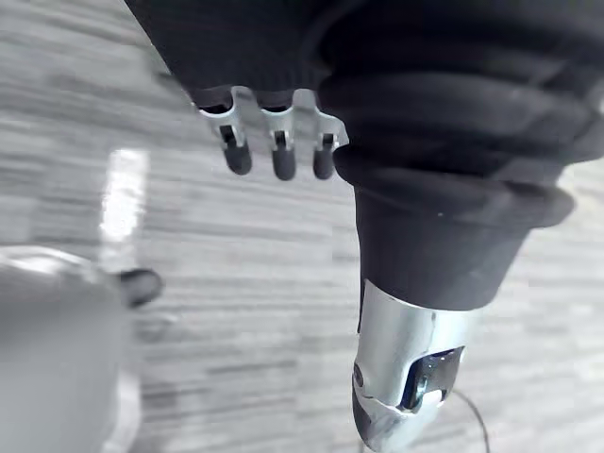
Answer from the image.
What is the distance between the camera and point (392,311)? Looks like 9.2 centimetres.
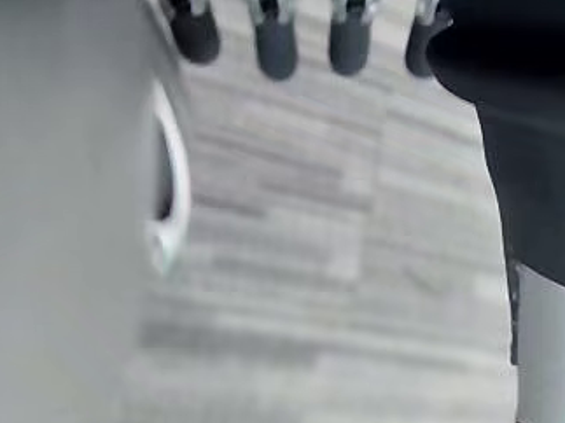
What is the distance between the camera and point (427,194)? Looks like 79.0 centimetres.
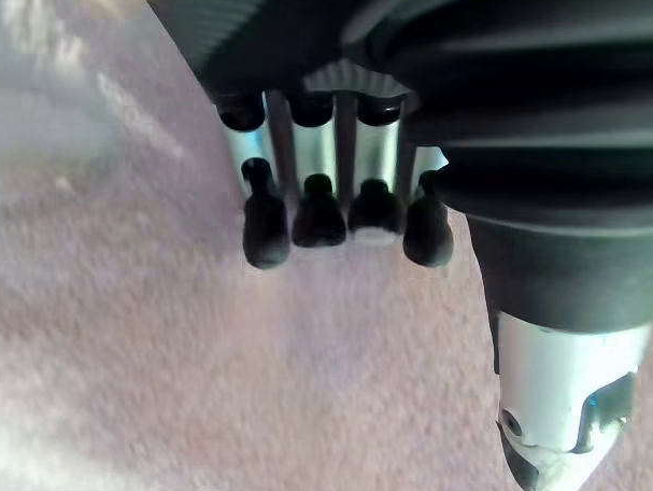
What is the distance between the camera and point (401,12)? Looks like 5.2 centimetres.
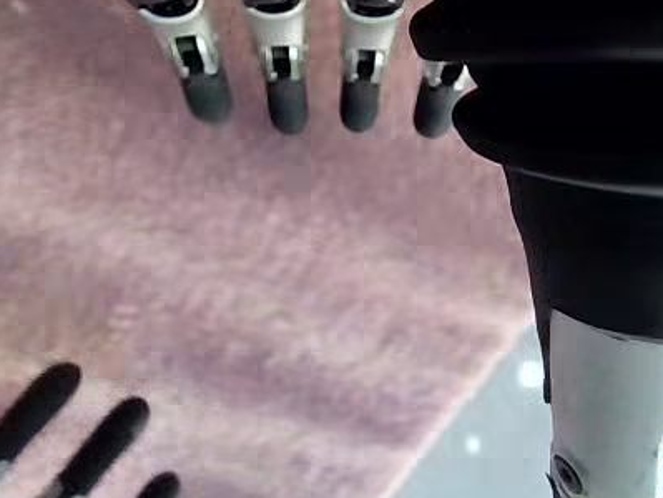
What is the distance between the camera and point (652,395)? Looks like 8.4 centimetres.
